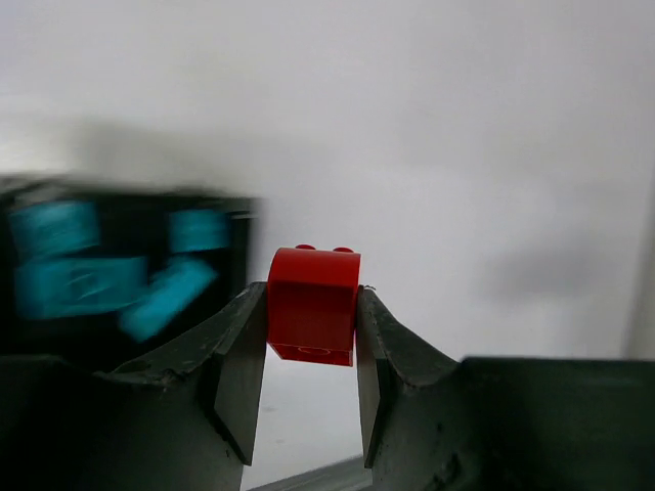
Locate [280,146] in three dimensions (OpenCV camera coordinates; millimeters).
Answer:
(-40, -89, 349)

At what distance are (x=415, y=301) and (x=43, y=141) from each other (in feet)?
1.216

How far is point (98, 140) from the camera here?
281 millimetres

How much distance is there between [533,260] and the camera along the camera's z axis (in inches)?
21.96

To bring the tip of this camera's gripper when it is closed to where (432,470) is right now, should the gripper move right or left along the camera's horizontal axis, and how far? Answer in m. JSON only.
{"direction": "right", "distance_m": 0.020}

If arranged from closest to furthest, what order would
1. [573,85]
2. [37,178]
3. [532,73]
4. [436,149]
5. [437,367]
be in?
[437,367], [37,178], [436,149], [532,73], [573,85]

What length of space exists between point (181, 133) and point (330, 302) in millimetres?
228

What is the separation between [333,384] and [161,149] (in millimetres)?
278

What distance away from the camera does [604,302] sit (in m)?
0.677

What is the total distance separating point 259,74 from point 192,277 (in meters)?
0.174

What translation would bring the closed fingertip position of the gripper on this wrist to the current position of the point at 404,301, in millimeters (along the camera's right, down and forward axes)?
(92, 41, 300)

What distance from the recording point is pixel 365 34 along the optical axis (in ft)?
1.222

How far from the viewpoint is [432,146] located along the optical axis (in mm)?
433

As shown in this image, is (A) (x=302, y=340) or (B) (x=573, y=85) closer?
(A) (x=302, y=340)

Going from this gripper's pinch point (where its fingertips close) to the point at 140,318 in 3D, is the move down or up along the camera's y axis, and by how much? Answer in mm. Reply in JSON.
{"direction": "down", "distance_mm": 32}

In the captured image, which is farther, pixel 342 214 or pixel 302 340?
pixel 342 214

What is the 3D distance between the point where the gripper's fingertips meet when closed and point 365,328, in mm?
49

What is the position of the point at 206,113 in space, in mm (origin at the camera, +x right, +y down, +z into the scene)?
(-95, -107, 314)

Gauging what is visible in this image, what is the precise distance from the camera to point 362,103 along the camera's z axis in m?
0.382

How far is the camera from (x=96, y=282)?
0.847 feet

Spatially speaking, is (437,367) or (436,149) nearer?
(437,367)

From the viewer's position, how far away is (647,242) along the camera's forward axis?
0.720 meters

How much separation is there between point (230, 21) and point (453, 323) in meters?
0.401

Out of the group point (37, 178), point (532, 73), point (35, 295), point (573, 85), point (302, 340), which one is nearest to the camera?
point (302, 340)

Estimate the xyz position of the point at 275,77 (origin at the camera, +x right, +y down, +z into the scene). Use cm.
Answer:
(-4.4, -14.5, 33.7)

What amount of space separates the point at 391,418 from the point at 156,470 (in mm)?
36

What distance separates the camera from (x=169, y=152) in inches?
12.02
